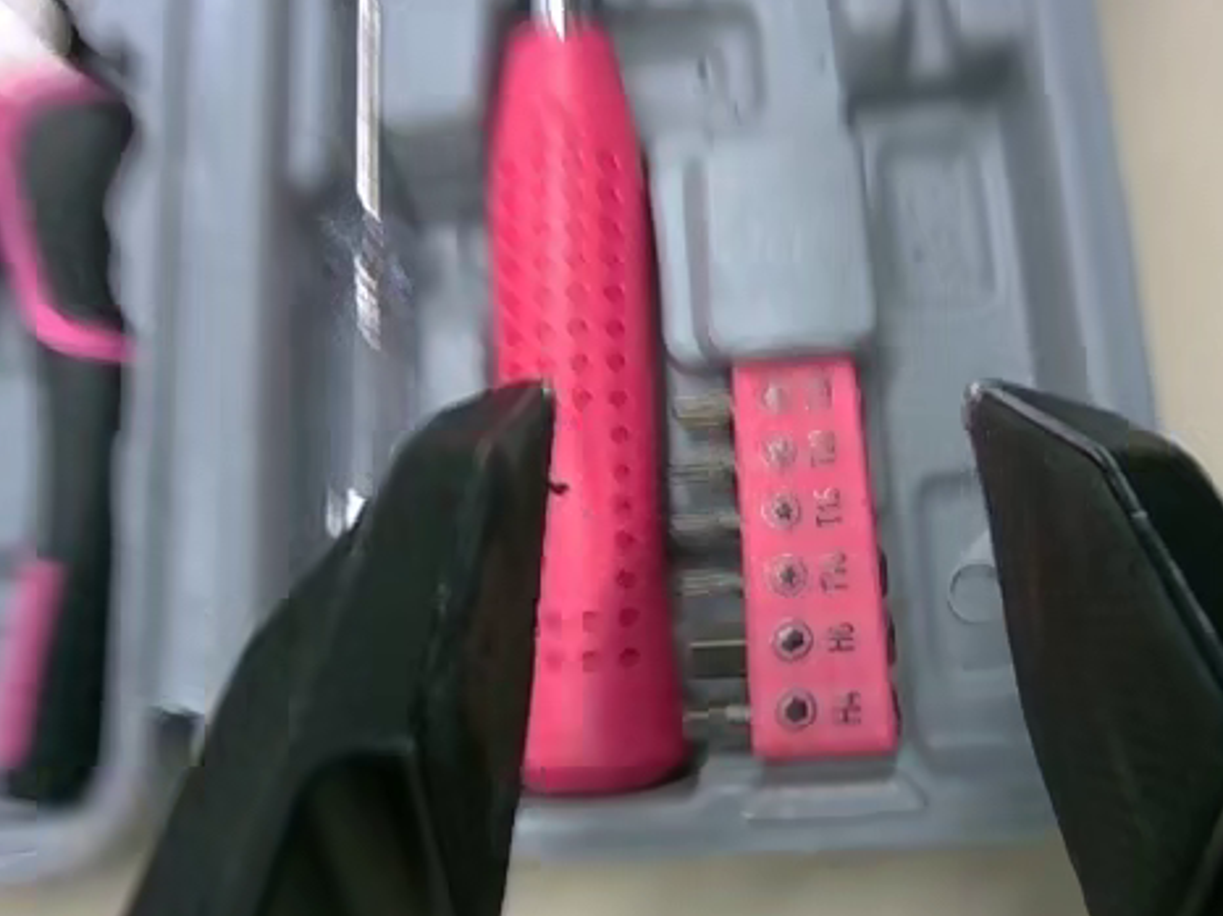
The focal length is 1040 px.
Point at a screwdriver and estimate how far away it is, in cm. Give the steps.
Pixel: (565, 190)
Opposite edges: (495, 280), (652, 270)
Span in the image = √((652 − 495)² + (280 − 270)²) = 157 px
Physical span ≈ 2.1 cm
Distance from the camera = focal length × physical span / span in the image = 1040 × 2.1 / 157 = 13.9 cm
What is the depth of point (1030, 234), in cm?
14.2
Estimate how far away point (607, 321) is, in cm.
13.5
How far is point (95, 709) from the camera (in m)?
0.127
